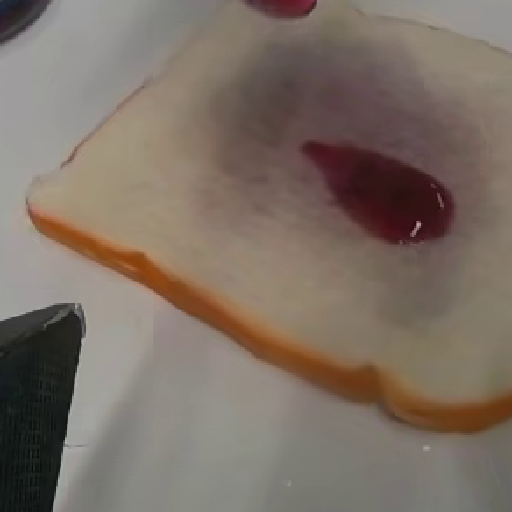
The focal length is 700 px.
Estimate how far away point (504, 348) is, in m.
0.130
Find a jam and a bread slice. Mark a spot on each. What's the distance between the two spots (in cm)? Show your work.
Jam: pixel (391, 199), depth ≈ 15.3 cm
Bread slice: pixel (197, 195), depth ≈ 16.1 cm
Difference across the image ≈ 4.4 cm
Depth difference = 16.1 − 15.3 = 0.8 cm
Distance = √(difference across the image² + depth difference²) = √(4.4² + 0.8²) = 4.5 cm
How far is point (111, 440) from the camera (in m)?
0.147
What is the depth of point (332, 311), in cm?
14.0
